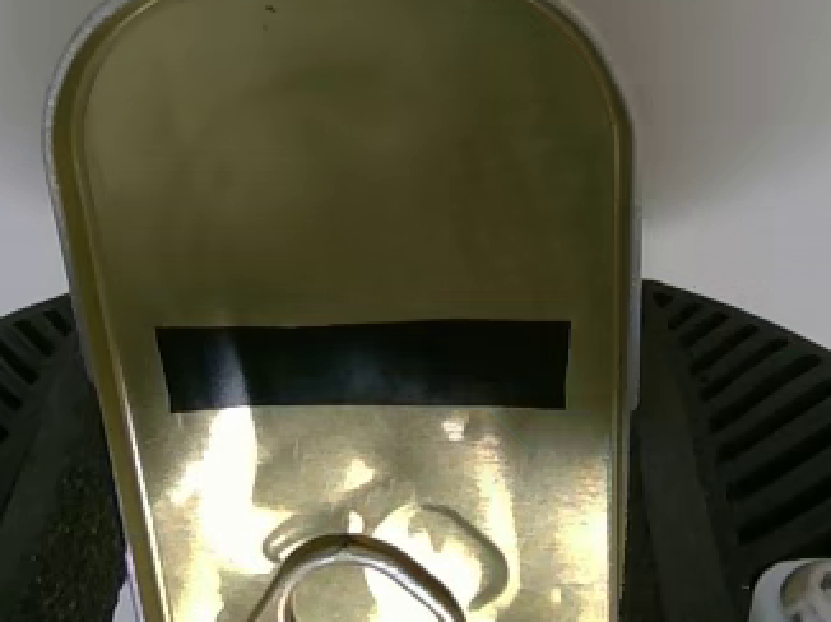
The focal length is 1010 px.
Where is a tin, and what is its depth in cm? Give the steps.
Location: (342, 197)
Endpoints: (103, 402), (628, 379)
Apparent size = √((628 - 103)² + (402 - 379)²) = 526 px
True size ≈ 5.2 cm
Depth = focal length × true size / apparent size = 1010 × 5.2 / 526 = 10.0 cm
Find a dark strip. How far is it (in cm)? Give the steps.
Location: (480, 363)
Endpoints: (164, 367), (567, 365)
Apparent size = √((567 - 164)² + (367 - 365)²) = 403 px
True size ≈ 4.0 cm
Depth = focal length × true size / apparent size = 1010 × 4.0 / 403 = 10.0 cm
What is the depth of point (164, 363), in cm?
10.0
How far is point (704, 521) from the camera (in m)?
0.08
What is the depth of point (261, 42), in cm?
8.9
